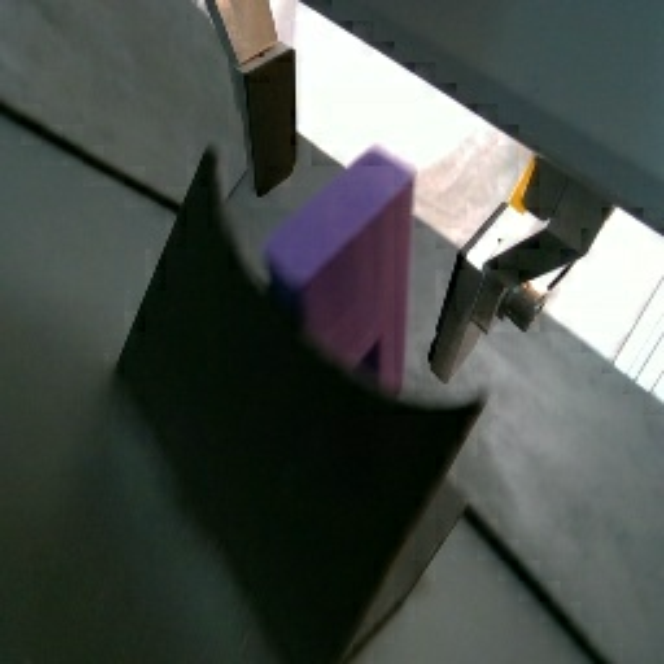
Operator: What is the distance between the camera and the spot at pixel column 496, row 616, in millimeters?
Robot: 213 millimeters or so.
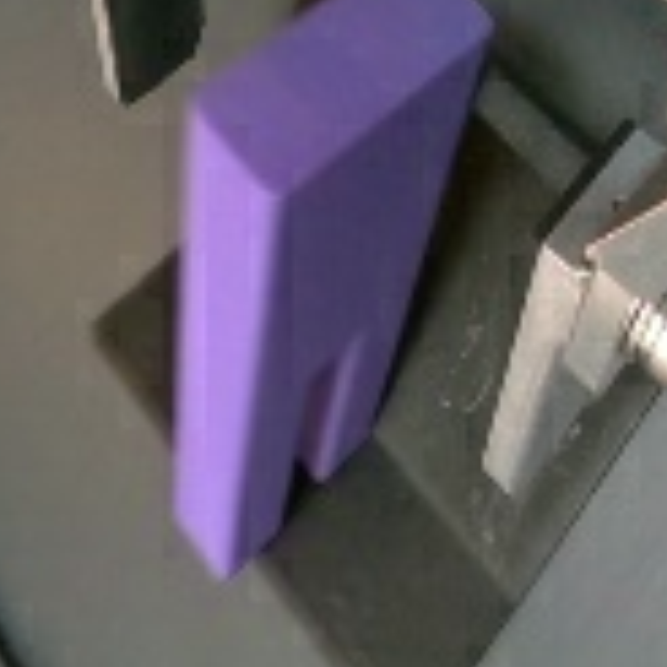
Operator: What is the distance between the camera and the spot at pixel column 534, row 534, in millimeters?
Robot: 207 millimeters or so.
